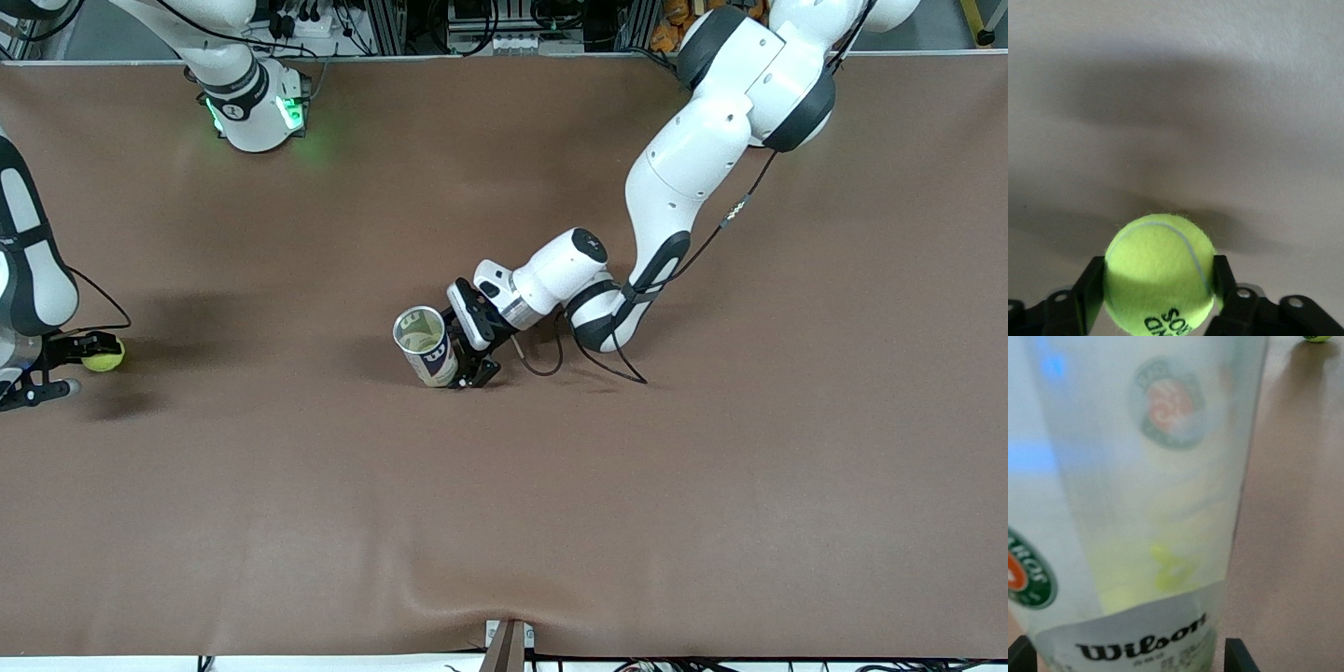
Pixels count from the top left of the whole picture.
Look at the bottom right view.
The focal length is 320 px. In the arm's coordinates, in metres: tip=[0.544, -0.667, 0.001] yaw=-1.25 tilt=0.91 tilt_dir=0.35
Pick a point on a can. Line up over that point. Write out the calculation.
Can: pixel (1133, 501)
Spot straight below the gripper: (1131, 658)
Error right in the image ≈ 0.012 m
Error up in the image ≈ -0.020 m (as if seen from straight overhead; perspective puts the point's pixel above the landing spot)
Image right, in the arm's axes = (cos(yaw), sin(yaw)) = (cos(-1.25), sin(-1.25)) = (0.315, -0.949)
Image up, in the arm's axes = (-sin(yaw), cos(yaw)) = (0.949, 0.315)
Move = error right × image right + error up × image up = 0.012 × (0.315, -0.949) + (-0.020) × (0.949, 0.315) = (-0.015, -0.018) m
Target = tip + move = (0.544, -0.667) + (-0.015, -0.018) = (0.529, -0.685) m
Length of the move = √((-0.015)² + (-0.018)²) = 0.023 m
Lined up already (within 0.02 m)? 0.023 ≥ 0.02, so no
